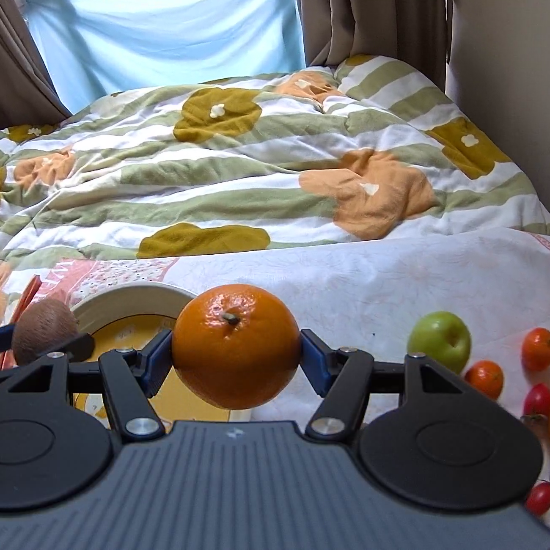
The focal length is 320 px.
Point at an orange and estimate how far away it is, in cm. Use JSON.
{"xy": [237, 346], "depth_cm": 11.3}
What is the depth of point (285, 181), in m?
0.627
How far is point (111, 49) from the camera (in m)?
1.114
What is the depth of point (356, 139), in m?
0.672
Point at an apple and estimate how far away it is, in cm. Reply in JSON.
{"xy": [439, 335], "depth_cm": 18.0}
